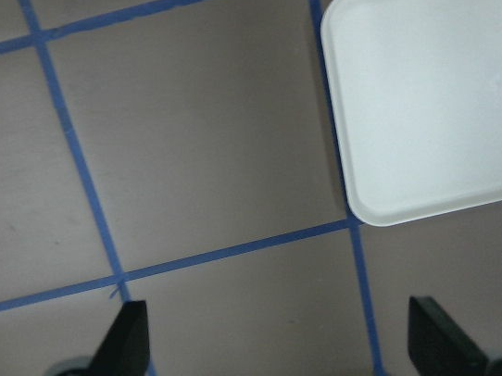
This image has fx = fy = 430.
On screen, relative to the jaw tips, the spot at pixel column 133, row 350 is lower.
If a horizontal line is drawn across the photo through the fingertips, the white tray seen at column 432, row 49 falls above it.
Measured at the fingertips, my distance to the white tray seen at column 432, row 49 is 314 millimeters.
